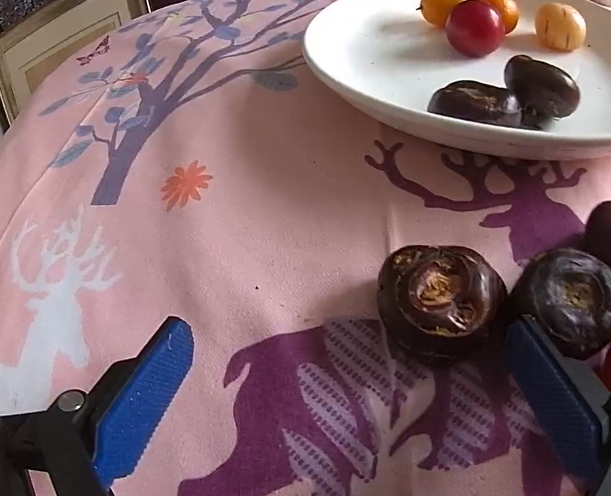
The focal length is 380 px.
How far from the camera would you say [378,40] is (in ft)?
0.816

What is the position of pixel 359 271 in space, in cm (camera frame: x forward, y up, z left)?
(14.9, -0.9, -2.1)

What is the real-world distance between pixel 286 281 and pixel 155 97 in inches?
8.71

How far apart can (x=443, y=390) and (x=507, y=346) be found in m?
0.026

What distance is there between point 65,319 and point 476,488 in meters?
0.190

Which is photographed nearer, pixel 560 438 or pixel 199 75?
pixel 560 438

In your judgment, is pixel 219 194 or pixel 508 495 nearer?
pixel 508 495

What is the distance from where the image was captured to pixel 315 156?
193 mm

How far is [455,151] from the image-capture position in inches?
6.88

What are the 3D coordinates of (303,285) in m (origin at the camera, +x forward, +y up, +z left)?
(0.151, -0.015, 0.001)

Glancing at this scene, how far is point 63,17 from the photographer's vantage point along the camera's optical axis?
0.840 m

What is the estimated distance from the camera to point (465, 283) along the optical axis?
0.109 metres

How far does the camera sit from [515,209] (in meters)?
0.148

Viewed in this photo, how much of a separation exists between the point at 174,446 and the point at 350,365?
2.83 inches

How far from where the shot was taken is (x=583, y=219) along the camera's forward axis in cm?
13.6

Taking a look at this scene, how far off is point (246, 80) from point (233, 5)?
218 mm

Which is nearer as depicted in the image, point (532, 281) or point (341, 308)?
point (532, 281)

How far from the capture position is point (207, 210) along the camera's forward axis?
0.187 metres

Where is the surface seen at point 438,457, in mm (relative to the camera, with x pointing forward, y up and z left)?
(102, -67, -39)

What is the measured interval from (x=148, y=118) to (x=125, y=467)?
25.2cm

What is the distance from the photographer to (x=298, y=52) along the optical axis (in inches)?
11.02

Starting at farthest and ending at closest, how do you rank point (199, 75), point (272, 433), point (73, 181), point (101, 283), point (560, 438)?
point (199, 75) > point (73, 181) > point (101, 283) > point (272, 433) > point (560, 438)

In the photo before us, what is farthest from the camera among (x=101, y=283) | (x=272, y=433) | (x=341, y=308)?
(x=101, y=283)
